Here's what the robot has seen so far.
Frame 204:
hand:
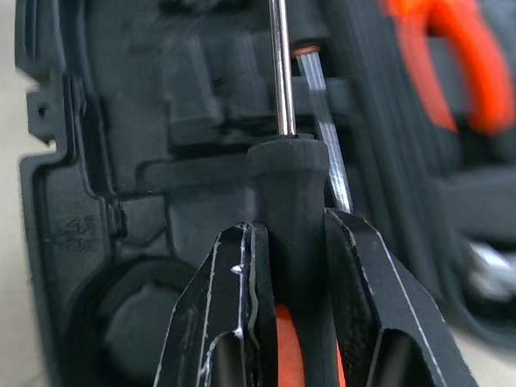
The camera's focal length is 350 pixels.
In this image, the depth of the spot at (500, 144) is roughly 0.158m.
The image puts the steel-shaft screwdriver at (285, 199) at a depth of 0.088m.
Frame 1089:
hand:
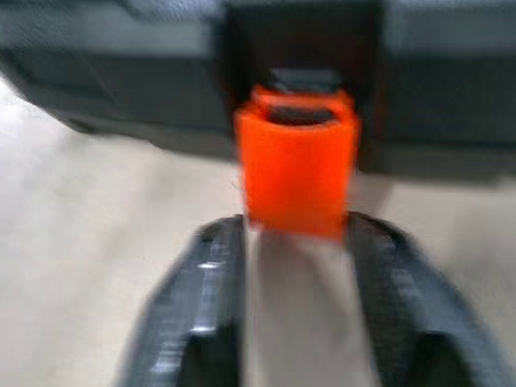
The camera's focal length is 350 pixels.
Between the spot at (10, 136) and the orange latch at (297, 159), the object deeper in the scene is the spot at (10, 136).
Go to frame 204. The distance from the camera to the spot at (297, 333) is 0.083m.
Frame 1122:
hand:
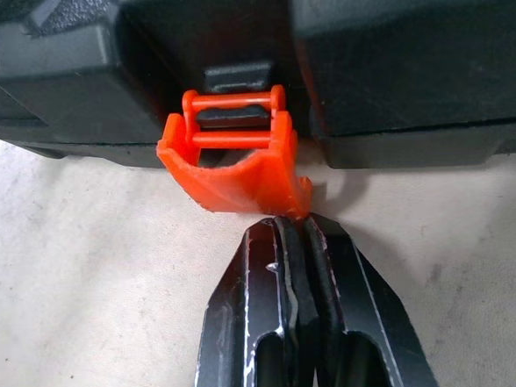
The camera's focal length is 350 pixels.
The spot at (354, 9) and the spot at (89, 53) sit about 0.050m from each other.
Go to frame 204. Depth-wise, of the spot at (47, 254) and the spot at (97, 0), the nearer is the spot at (47, 254).
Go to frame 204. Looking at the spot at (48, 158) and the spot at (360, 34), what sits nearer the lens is the spot at (48, 158).
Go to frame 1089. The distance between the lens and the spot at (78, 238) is 0.127m.
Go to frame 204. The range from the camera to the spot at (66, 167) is 0.129m.
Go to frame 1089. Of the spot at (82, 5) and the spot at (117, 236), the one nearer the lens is the spot at (82, 5).
